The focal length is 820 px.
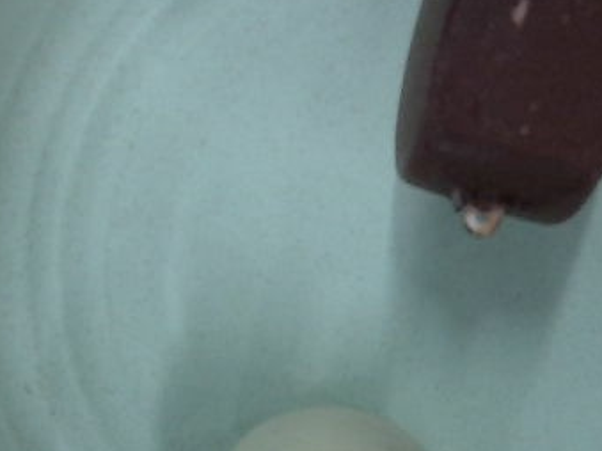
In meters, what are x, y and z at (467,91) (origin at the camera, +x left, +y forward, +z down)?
(-0.025, 0.123, -0.020)

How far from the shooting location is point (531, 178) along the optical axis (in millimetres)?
126

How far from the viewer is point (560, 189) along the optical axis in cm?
12.6

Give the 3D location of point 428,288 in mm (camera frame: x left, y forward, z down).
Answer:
(-27, 171, 13)

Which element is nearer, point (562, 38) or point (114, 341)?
point (562, 38)

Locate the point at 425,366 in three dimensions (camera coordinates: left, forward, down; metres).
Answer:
(-0.027, 0.173, 0.030)

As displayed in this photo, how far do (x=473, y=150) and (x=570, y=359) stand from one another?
0.229 ft

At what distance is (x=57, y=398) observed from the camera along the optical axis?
16.8cm

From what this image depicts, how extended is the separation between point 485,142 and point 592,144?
0.016 m

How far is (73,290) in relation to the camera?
167 mm

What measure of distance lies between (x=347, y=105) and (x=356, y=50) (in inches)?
0.42

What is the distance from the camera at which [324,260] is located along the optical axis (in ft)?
0.558

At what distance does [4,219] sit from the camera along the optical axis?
160 mm

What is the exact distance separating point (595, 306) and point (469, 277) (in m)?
0.028

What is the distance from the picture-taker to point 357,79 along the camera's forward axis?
0.166 meters

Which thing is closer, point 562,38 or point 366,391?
point 562,38

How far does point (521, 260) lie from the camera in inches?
6.70

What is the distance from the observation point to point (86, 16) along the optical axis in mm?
156

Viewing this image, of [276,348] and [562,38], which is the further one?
[276,348]

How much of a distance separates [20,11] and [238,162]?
0.154ft
